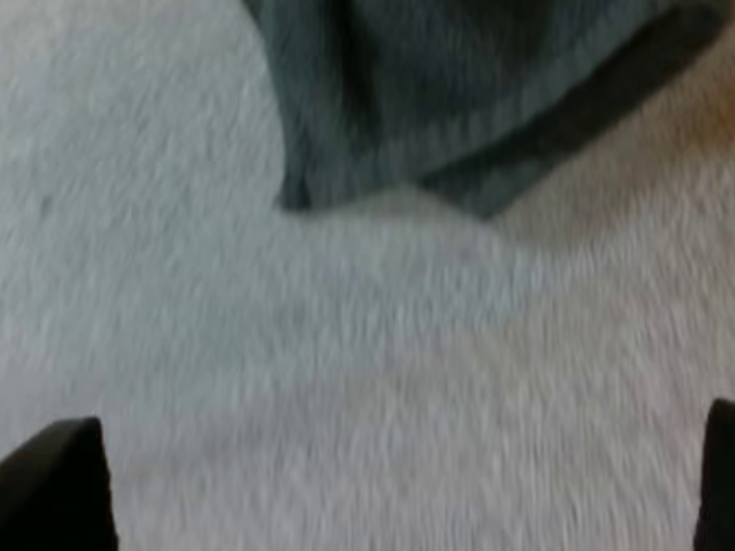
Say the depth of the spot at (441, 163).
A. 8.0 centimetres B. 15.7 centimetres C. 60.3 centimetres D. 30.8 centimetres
D
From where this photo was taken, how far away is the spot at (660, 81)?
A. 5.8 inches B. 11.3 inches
B
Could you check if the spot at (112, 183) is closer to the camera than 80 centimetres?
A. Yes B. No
A
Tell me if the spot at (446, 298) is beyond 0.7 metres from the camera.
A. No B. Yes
A
